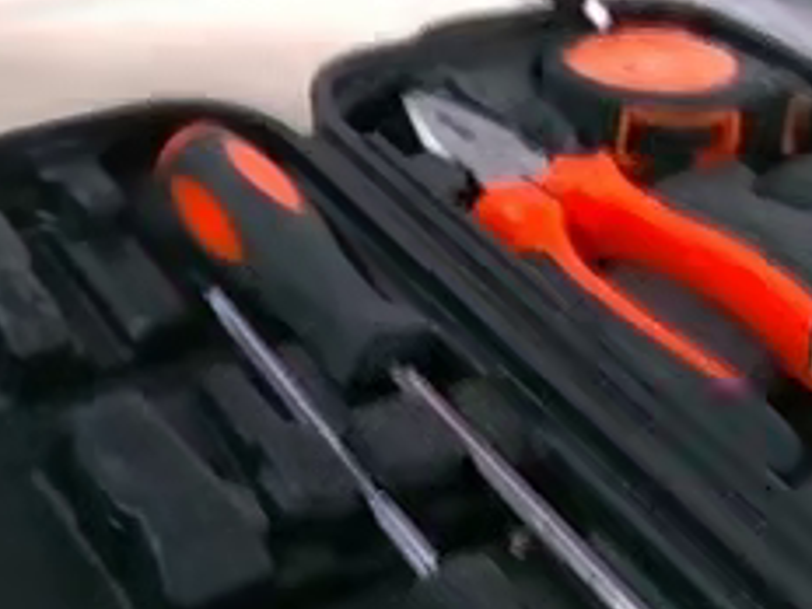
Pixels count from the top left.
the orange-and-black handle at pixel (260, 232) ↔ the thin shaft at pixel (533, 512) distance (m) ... 0.090
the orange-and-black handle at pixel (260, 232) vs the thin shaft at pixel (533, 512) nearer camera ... thin shaft
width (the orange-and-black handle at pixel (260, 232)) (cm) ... 2.5
